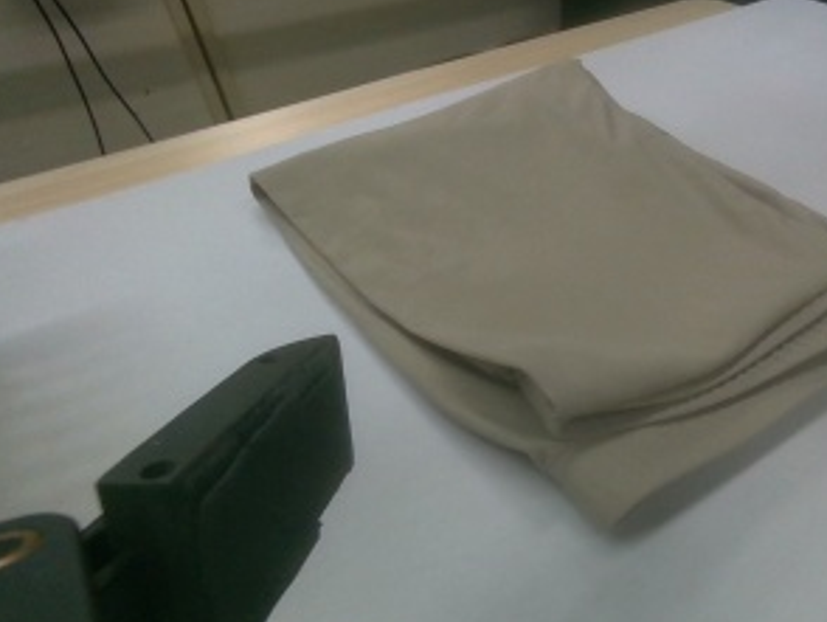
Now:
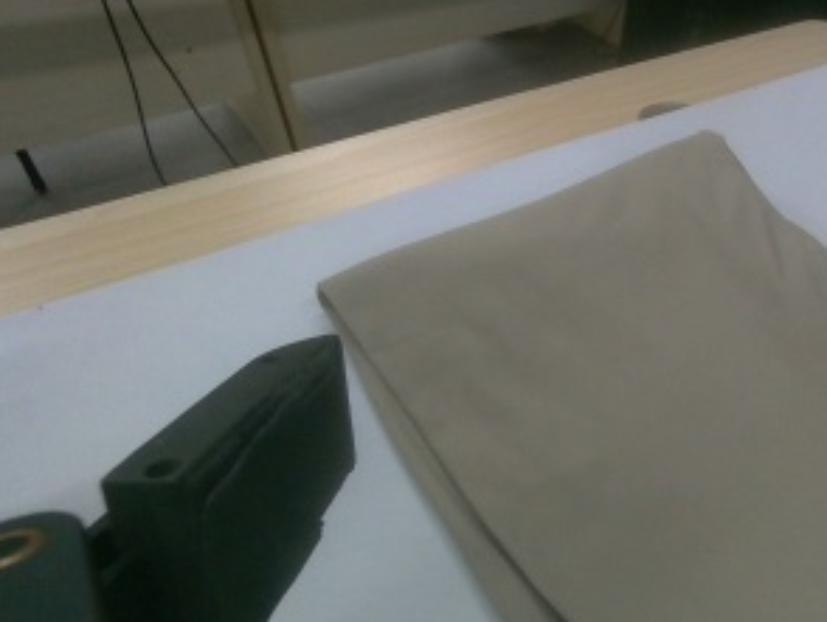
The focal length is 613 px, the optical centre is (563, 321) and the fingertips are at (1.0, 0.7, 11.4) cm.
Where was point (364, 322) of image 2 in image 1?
[288, 197]
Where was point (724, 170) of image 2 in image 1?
[577, 79]
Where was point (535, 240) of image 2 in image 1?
[422, 134]
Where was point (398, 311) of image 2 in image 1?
[313, 187]
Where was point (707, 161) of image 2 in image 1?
[564, 75]
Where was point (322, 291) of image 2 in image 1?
[253, 180]
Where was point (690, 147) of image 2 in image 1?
[552, 68]
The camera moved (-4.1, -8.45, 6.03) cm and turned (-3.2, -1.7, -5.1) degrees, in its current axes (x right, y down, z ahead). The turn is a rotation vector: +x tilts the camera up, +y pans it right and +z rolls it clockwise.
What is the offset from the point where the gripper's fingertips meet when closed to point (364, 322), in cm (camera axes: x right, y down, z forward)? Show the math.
In image 1: (288, 197)
Lens distortion: small
Corrected for the turn = (288, 197) rotated by (3.2, 1.7, 5.1) degrees = (319, 139)
Parallax in y = 139 − 322 = -183 px
Pixels from centre = 139 − 321 = -182 px
Depth = (focal length × move down − pixels from centre × move ahead) / parallax = (613 × (-8.45) − (-182) × 6.03) / (-183) = (-5179.85 − (-1097.46)) / (-183) = -4082.39 / (-183) = 22.3 cm
Right of the camera = (x − centre x) × depth / focal length = (364 − 563) × 22.3 / 613 = -7.2 cm
Down from the camera = (y − centre y) × depth / focal length = (322 − 321) × 22.3 / 613 = 0.0 cm
Offset = (right, down, depth) − fingertips = (-7.2, 0.0, 22.3) − (1.0, 0.7, 11.4) = (-8.2, -0.7, 10.9) cm
If I closed now, would that point be between the fingertips? no
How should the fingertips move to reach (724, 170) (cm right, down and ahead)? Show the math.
In image 1: (577, 79)
Lens distortion: small
Corrected for the turn = (577, 79) rotated by (3.2, 1.7, 5.1) degrees = (619, 41)
Parallax in y = 41 − 170 = -129 px
Pixels from centre = 41 − 321 = -280 px
Depth = (focal length × move down − pixels from centre × move ahead) / parallax = (613 × (-8.45) − (-280) × 6.03) / (-129) = (-5179.85 − (-1688.4)) / (-129) = -3491.45 / (-129) = 27.1 cm
Right of the camera = (x − centre x) × depth / focal length = (724 − 563) × 27.1 / 613 = 7.1 cm
Down from the camera = (y − centre y) × depth / focal length = (170 − 321) × 27.1 / 613 = -6.7 cm
Offset = (right, down, depth) − fingertips = (7.1, -6.7, 27.1) − (1.0, 0.7, 11.4) = (6.1, -7.4, 15.7) cm
If I closed now, would that point be between the fingertips? no
